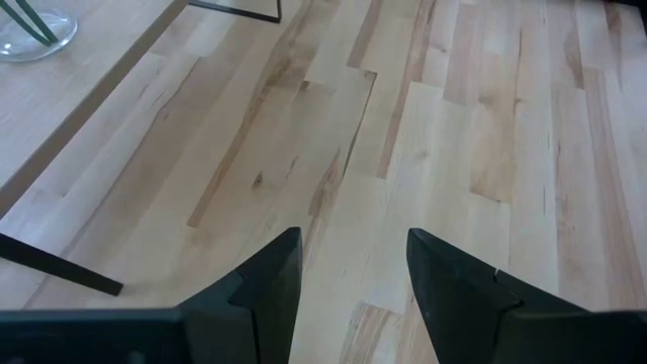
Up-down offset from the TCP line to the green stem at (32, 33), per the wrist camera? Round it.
Up 8 cm
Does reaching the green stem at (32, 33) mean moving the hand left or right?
Left
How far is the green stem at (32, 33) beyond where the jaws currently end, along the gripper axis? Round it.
14 cm
